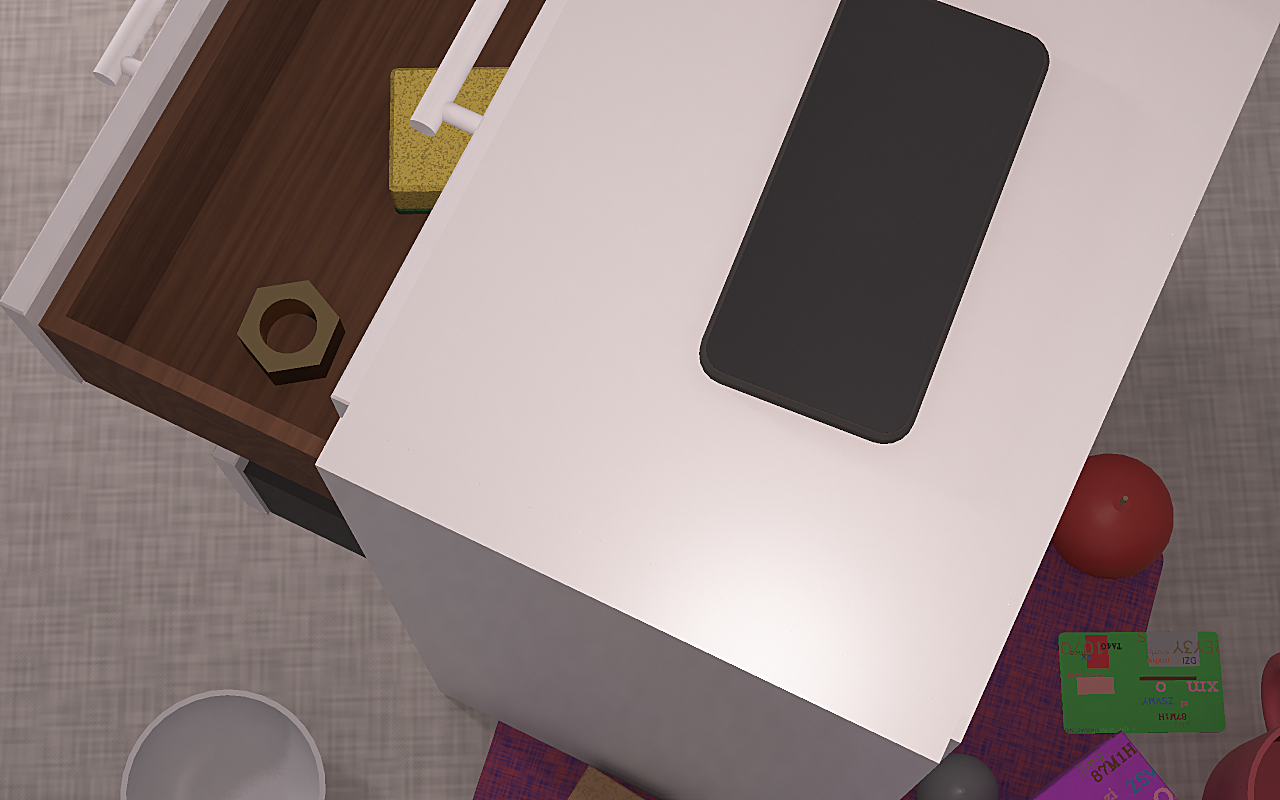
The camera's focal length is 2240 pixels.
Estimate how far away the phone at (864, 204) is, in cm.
74.7
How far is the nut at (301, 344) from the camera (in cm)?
96.6
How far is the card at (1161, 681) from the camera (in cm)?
119.0
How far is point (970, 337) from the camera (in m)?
0.738
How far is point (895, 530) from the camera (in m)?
0.720
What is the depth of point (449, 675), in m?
1.103
